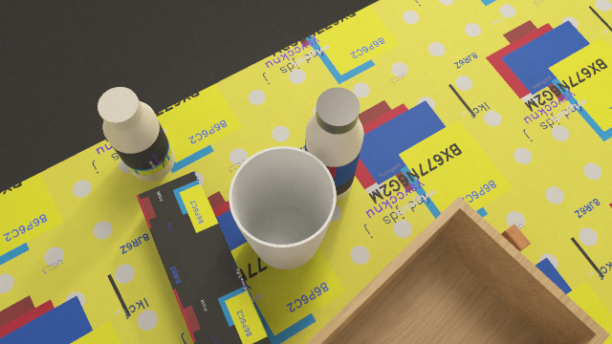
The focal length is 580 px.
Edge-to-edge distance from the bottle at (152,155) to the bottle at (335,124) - 0.12 metres
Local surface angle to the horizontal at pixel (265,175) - 86°
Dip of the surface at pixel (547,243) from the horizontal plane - 0°
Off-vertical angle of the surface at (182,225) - 90°
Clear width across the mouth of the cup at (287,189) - 0.07 metres
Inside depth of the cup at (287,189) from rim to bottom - 0.10 metres
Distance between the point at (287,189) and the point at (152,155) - 0.11 metres
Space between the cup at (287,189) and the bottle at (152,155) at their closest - 0.09 metres
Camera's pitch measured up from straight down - 22°
